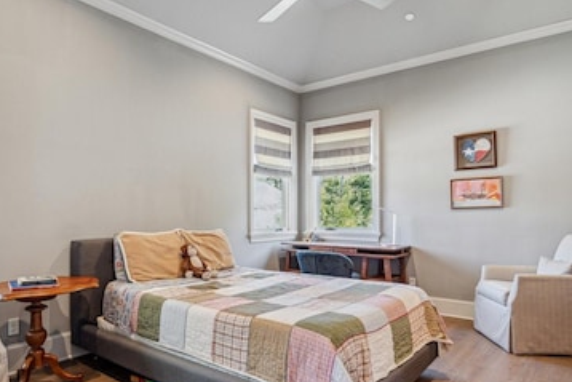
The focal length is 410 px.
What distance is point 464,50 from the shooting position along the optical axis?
497cm

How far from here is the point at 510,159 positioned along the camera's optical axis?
4724mm

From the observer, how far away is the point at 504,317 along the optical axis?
12.4 feet

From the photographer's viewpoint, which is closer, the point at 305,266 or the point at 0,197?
the point at 0,197

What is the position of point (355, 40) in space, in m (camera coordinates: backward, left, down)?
(-5.19, -0.75, -1.75)

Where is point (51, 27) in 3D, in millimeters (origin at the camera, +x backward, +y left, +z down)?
(-3050, 1863, -1288)

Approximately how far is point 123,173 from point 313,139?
3.06 m

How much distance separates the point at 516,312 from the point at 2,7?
15.3 ft

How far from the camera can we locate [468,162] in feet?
16.1

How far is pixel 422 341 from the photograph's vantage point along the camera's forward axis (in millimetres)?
2762

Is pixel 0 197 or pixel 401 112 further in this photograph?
pixel 401 112

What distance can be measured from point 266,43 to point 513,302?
360 centimetres

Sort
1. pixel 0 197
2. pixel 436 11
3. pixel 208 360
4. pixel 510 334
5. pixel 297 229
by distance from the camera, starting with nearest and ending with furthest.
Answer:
pixel 208 360
pixel 0 197
pixel 510 334
pixel 436 11
pixel 297 229

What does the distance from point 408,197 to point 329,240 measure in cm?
115

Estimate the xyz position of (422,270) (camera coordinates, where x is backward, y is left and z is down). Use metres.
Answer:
(-5.07, -1.54, 0.96)

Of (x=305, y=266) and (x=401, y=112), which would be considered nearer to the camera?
(x=305, y=266)

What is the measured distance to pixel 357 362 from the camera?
6.55ft

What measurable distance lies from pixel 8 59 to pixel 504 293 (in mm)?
4441

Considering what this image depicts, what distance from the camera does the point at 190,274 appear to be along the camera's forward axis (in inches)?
131

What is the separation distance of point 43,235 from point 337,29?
400cm

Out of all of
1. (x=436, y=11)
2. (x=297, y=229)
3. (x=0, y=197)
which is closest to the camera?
(x=0, y=197)

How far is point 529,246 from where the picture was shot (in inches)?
180

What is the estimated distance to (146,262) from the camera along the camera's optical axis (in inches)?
122
